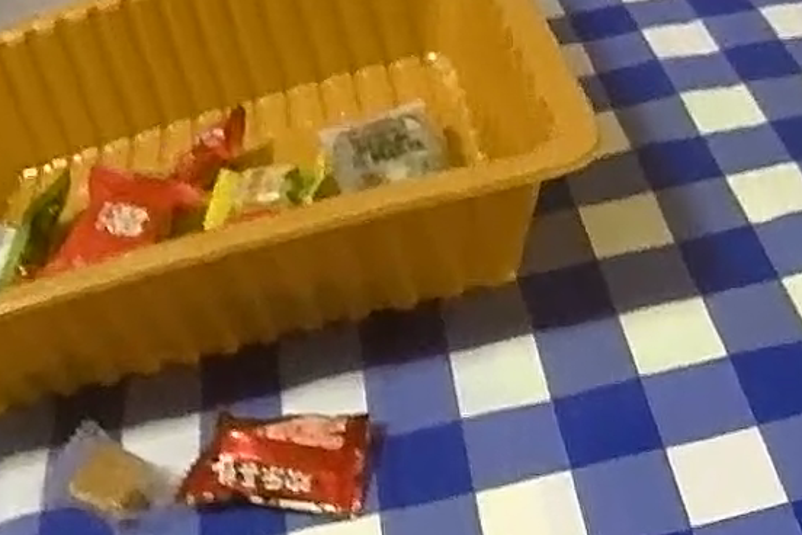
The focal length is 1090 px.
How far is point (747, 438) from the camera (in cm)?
29.6
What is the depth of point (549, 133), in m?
0.304
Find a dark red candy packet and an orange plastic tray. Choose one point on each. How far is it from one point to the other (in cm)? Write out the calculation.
Dark red candy packet: at (305, 465), depth ~ 31.3 cm
Orange plastic tray: at (369, 13), depth ~ 44.8 cm
Offset in the image plane ~ 18.8 cm
Depth offset = 44.8 - 31.3 = 13.5 cm
Straight-line distance = sqrt(offset in the image plane**2 + depth offset**2) = sqrt(18.8**2 + 13.5**2) = 23.1 cm
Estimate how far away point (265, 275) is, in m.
0.326
